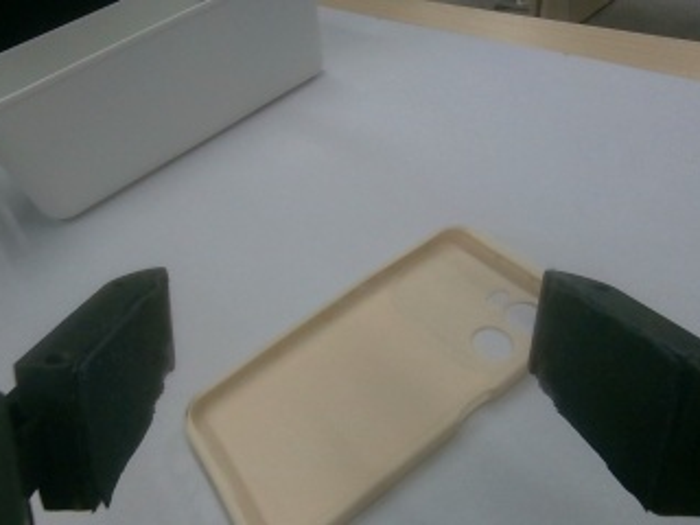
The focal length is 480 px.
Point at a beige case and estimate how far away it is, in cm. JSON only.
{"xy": [348, 399], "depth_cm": 20.5}
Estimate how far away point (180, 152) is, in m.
0.366
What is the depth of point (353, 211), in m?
0.290
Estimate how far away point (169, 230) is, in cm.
31.3
